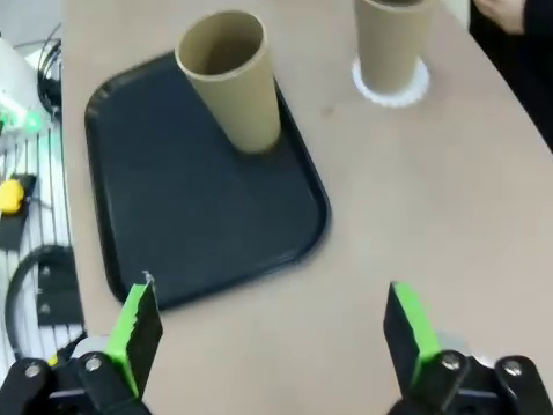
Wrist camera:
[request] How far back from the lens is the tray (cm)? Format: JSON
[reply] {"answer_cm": 47.6}
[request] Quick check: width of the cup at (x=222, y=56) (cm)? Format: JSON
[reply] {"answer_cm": 7.3}
